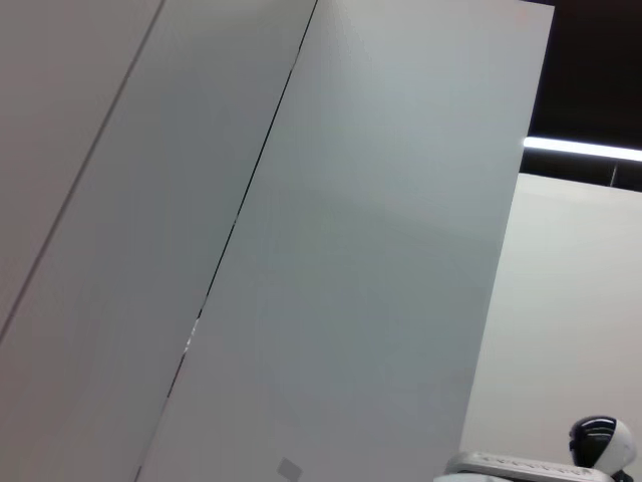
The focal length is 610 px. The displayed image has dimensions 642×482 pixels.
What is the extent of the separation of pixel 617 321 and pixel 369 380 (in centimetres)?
232.8

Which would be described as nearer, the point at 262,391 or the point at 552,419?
the point at 262,391

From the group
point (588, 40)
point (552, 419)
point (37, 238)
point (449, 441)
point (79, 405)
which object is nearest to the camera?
point (37, 238)

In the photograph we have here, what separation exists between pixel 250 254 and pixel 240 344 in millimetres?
131

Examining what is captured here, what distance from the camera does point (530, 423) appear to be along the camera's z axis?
2.60 m

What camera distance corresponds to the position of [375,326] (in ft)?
2.75

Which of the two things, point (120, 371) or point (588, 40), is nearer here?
point (120, 371)

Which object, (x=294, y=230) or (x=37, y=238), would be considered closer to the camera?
(x=37, y=238)

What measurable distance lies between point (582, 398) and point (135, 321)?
95.97 inches

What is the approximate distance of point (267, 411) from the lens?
2.671ft

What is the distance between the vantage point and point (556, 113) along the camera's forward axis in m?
3.69

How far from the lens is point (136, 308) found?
67.0 cm

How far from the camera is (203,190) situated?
2.474ft

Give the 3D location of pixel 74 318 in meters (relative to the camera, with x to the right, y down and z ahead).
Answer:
(-0.218, 0.069, 0.562)

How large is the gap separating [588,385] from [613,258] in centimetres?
62.0

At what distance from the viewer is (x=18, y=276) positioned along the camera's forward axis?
478 millimetres

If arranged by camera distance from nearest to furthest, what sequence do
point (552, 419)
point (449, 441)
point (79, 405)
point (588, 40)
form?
point (79, 405) → point (449, 441) → point (552, 419) → point (588, 40)

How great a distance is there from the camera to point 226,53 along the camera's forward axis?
0.72 metres

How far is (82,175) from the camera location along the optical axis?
520mm

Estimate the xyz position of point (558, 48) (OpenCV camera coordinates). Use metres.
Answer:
(1.317, -1.052, 3.332)

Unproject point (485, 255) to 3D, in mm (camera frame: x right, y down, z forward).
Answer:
(240, 17, 860)

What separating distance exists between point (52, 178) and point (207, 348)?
41.4 centimetres

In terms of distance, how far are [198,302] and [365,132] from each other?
14.16 inches
